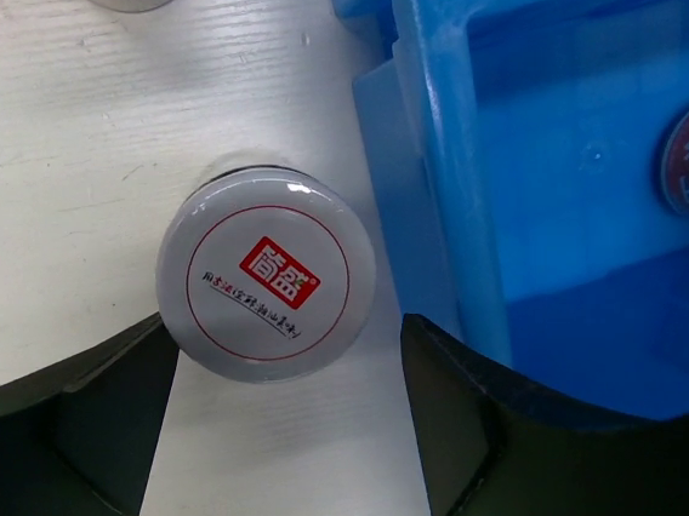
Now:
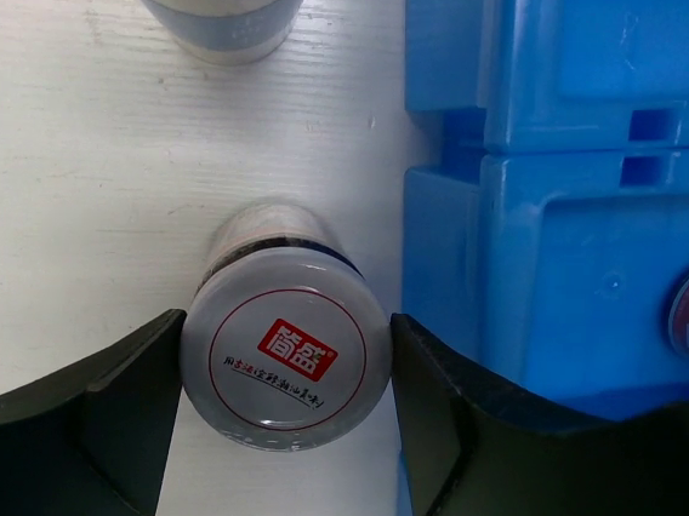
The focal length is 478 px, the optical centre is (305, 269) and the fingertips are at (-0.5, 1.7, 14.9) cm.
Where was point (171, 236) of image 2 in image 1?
[133, 202]
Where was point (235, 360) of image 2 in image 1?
[215, 276]
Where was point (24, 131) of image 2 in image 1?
out of view
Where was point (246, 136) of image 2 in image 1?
[183, 81]
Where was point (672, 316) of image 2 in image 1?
[664, 172]
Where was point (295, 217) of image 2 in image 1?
[254, 156]
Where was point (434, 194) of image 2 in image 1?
[377, 87]
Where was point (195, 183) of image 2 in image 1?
[143, 142]
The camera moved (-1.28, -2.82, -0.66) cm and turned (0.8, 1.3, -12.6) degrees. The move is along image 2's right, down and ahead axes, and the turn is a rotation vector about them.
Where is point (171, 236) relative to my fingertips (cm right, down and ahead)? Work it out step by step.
Match in image 1: (133, 202)
Lens distortion: small
With the camera's turn undone = (133, 202) rotated by (-0.8, -1.3, 12.6) degrees = (139, 171)
Parallax in y = 171 − 236 = -65 px
Pixels from centre = 171 − 269 = -98 px
Depth = (focal length × move down − pixels from centre × move ahead) / parallax = (478 × (-2.82) − (-98) × (-0.66)) / (-65) = (-1347.96 − 64.68) / (-65) = -1412.64 / (-65) = 21.7 cm
Right of the camera = (x − centre x) × depth / focal length = (171 − 305) × 21.7 / 478 = -6.1 cm
Down from the camera = (y − centre y) × depth / focal length = (236 − 269) × 21.7 / 478 = -1.5 cm
Offset = (right, down, depth) − fingertips = (-6.1, -1.5, 21.7) − (-0.5, 1.7, 14.9) = (-5.6, -3.2, 6.8) cm
Is that point where the fingertips would close? no
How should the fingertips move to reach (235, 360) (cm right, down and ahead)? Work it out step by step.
Match in image 1: (215, 276)
Lens distortion: small
With the camera's turn undone = (215, 276) rotated by (-0.8, -1.3, 12.6) degrees = (204, 262)
Parallax in y = 262 − 360 = -98 px
Pixels from centre = 262 − 269 = -7 px
Depth = (focal length × move down − pixels from centre × move ahead) / parallax = (478 × (-2.82) − (-7) × (-0.66)) / (-98) = (-1347.96 − 4.62) / (-98) = -1352.58 / (-98) = 13.8 cm
Right of the camera = (x − centre x) × depth / focal length = (235 − 305) × 13.8 / 478 = -2.0 cm
Down from the camera = (y − centre y) × depth / focal length = (360 − 269) × 13.8 / 478 = 2.6 cm
Offset = (right, down, depth) − fingertips = (-2.0, 2.6, 13.8) − (-0.5, 1.7, 14.9) = (-1.5, 0.9, -1.1) cm
Is that point where the fingertips would close? yes
